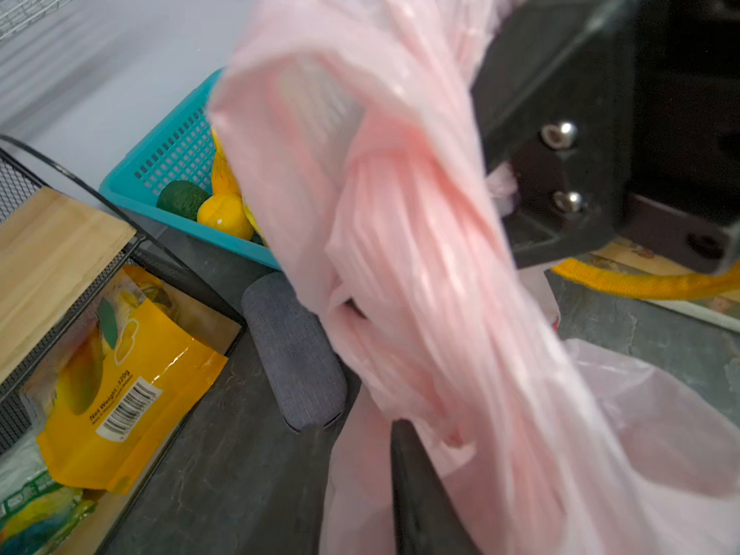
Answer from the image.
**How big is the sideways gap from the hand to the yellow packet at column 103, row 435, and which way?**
My estimate is 18.9 cm to the left.

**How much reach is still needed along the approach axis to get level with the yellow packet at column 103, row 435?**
11.3 cm.

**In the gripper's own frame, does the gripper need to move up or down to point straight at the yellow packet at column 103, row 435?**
You'd move down.

